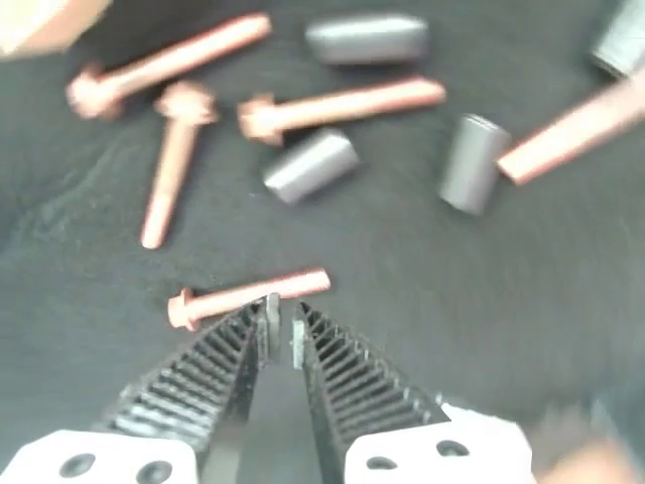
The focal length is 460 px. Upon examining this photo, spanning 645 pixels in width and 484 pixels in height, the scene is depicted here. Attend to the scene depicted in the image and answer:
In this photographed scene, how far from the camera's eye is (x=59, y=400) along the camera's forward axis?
0.814 ft

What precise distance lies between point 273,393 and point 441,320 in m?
0.098

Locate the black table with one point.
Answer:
(423,292)

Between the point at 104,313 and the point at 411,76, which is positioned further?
the point at 104,313

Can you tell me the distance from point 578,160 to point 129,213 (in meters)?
0.189

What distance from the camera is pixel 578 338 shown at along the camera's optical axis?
0.235 metres

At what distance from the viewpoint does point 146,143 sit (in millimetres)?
181

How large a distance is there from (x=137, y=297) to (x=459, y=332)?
158 millimetres

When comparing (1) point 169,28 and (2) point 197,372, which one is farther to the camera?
(1) point 169,28

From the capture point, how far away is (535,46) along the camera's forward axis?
0.167m

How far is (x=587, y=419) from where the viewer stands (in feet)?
0.859

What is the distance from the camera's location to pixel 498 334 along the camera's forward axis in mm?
232

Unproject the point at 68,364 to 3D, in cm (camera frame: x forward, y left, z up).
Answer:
(23.6, 12.6, -6.6)

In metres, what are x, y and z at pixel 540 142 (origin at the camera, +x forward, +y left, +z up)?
(0.179, -0.088, 0.037)

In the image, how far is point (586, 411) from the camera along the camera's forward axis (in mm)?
259

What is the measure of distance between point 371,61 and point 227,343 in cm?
11.3

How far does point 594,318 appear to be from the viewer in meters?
0.229

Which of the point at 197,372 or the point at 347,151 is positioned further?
the point at 347,151
